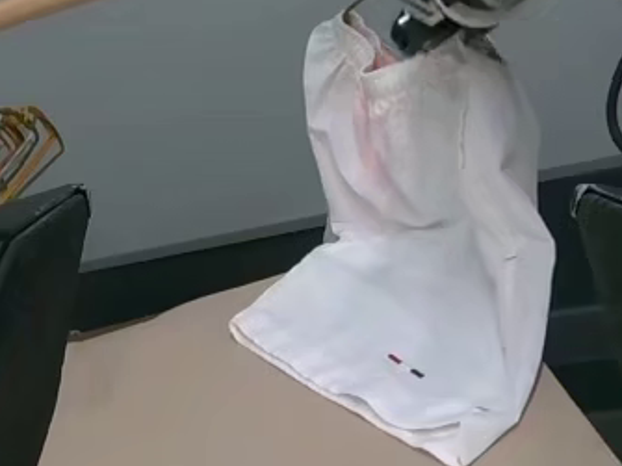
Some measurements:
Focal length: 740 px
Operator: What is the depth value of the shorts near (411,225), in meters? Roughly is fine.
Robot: 0.61 m or so.
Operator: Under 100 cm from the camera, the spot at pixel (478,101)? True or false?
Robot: true
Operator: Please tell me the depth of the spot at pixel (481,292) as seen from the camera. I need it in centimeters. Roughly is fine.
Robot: The spot at pixel (481,292) sits about 55 cm away.
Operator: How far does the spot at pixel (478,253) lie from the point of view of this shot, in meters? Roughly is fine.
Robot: I'd estimate 0.57 m.
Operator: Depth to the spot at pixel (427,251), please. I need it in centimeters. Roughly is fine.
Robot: Its depth is about 61 cm.
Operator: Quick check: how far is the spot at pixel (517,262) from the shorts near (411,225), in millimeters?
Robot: 144 mm or so.
